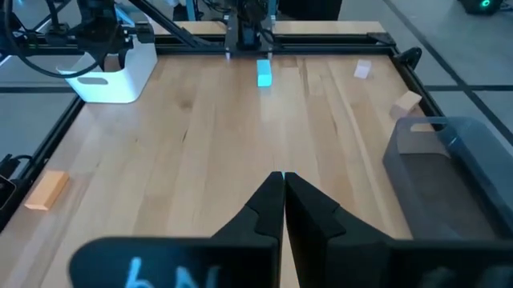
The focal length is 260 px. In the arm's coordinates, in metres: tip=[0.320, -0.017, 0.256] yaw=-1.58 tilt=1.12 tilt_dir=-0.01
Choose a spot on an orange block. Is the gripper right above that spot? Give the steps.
Orange block: pixel (40, 201)
Where the gripper would land: below the picture
Gap right in the picture ~ -0.335 m
Gap up in the picture ~ 0.141 m
Picture right, in the arm's axes = (cos(yaw), sin(yaw)) = (cos(-1.58), sin(-1.58)) = (-0.009, -1.000)
Picture up, in the arm's axes = (-sin(yaw), cos(yaw)) = (1.000, -0.009)
Move = gap right * picture right + gap up * picture up = -0.335 * (-0.009, -1.000) + 0.141 * (1.000, -0.009) = (0.144, 0.334) m
Target = tip + move = (0.320, -0.017) + (0.144, 0.334) = (0.464, 0.317) m
Length of the move = sqrt(0.144**2 + 0.334**2) = 0.364 m
Lined up (within 0.02 m)? 0.364 >= 0.02, so no
